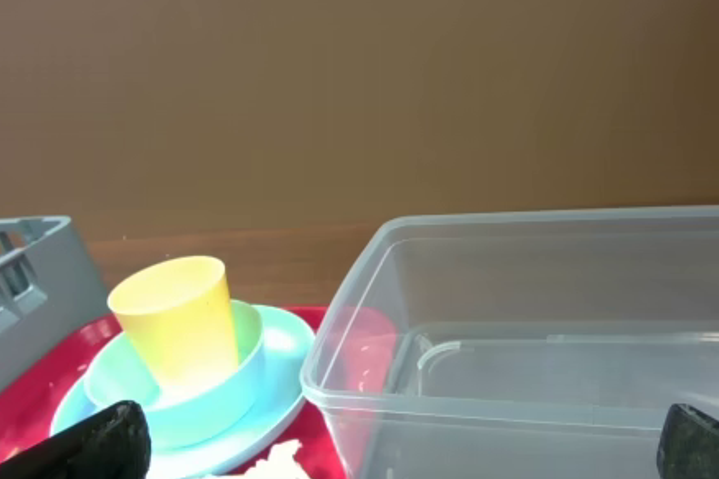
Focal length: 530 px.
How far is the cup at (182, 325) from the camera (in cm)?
32.8
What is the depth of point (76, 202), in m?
0.699
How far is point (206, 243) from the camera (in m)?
0.651
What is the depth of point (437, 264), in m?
0.384
